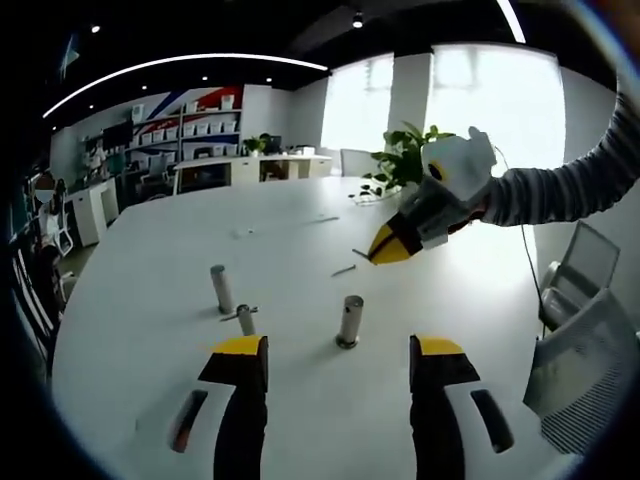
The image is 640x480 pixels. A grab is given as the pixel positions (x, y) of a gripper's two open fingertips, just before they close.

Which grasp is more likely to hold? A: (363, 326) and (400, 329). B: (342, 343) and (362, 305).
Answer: B

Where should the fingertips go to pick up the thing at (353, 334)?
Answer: [[326, 319], [373, 322]]

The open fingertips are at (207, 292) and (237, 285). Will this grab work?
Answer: Yes

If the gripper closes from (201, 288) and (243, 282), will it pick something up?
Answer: Yes

